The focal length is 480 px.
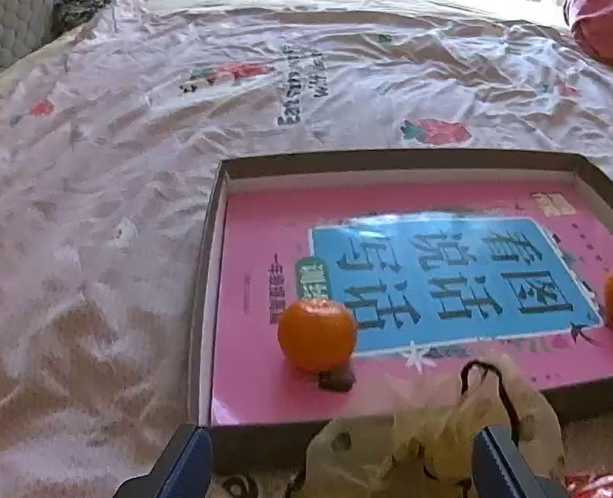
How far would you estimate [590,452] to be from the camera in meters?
0.18

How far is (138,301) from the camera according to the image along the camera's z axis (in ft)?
0.90

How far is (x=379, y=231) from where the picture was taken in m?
0.32

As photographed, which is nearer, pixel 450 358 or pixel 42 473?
pixel 42 473

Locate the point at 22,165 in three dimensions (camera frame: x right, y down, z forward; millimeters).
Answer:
(-280, -89, 407)

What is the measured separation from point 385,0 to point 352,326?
44.17 inches

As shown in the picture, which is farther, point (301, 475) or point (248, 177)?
point (248, 177)

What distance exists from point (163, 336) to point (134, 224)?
109 millimetres

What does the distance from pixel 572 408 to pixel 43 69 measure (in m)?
0.80

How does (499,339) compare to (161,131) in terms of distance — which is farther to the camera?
(161,131)

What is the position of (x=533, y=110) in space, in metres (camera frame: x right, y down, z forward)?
(0.270, -0.176, 0.517)

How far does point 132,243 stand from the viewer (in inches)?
12.27

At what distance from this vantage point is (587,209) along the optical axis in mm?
342

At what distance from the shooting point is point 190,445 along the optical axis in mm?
102

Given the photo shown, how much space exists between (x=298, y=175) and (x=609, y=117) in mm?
439

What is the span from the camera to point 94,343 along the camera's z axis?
246 millimetres

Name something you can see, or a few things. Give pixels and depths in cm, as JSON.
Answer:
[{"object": "shallow grey box", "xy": [209, 273], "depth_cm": 26.9}, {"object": "crumpled yellowish bag", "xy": [416, 474], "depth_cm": 15.0}]

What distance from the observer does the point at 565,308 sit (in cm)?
25.8
